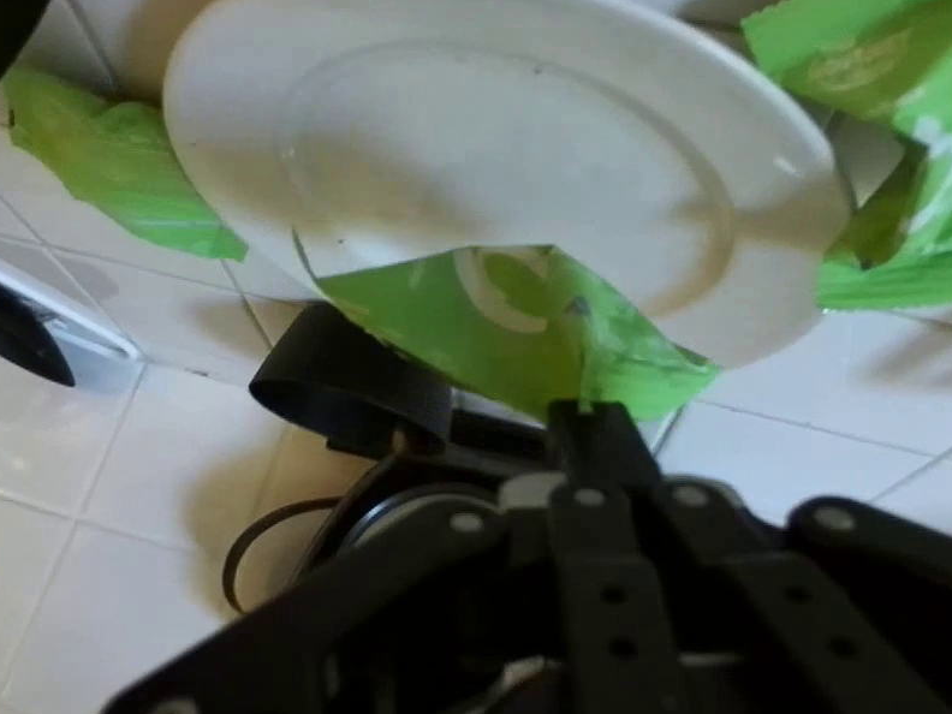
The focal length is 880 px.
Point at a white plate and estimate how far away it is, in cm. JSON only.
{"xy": [439, 82], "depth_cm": 24.7}
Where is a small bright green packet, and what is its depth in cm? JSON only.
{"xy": [488, 327], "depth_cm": 17.9}
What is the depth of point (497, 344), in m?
0.177
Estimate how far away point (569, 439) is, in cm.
15.1
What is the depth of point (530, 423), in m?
0.534
